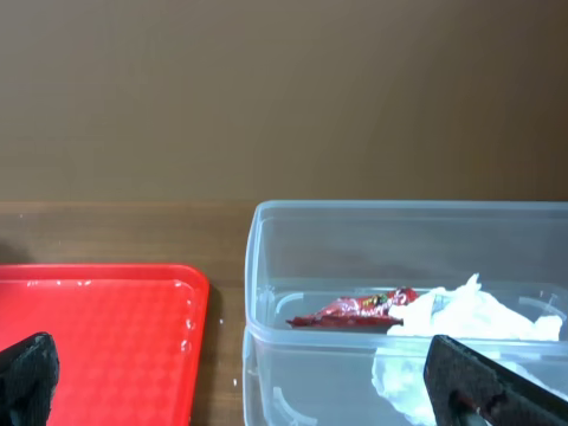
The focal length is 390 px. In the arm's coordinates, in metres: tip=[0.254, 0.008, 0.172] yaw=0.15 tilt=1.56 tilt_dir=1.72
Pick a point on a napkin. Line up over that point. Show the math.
Napkin: at (470, 314)
Where the gripper would land: below the picture
Gap right in the picture: about 0.195 m
Gap up in the picture: about 0.192 m
Picture right, in the arm's axes = (cos(yaw), sin(yaw)) = (cos(0.15), sin(0.15)) = (0.989, 0.149)
Picture up, in the arm's axes = (-sin(yaw), cos(yaw)) = (-0.149, 0.989)
Move = gap right * picture right + gap up * picture up = 0.195 * (0.989, 0.149) + 0.192 * (-0.149, 0.989) = (0.164, 0.219) m
Goal = tip + move = (0.254, 0.008) + (0.164, 0.219) = (0.418, 0.227) m
Distance to move = sqrt(0.164^2 + 0.219^2) = 0.274 m
Lined up already (within 0.02 m)? 0.274 >= 0.02, so no
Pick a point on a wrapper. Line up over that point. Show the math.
Wrapper: at (353, 310)
Where the gripper would land: below the picture
Gap right in the picture: about 0.099 m
Gap up in the picture: about 0.215 m
Picture right, in the arm's axes = (cos(yaw), sin(yaw)) = (cos(0.15), sin(0.15)) = (0.989, 0.149)
Picture up, in the arm's axes = (-sin(yaw), cos(yaw)) = (-0.149, 0.989)
Move = gap right * picture right + gap up * picture up = 0.099 * (0.989, 0.149) + 0.215 * (-0.149, 0.989) = (0.066, 0.227) m
Goal = tip + move = (0.254, 0.008) + (0.066, 0.227) = (0.320, 0.235) m
Distance to move = sqrt(0.066^2 + 0.227^2) = 0.236 m
Lined up already (within 0.02 m)? 0.236 >= 0.02, so no
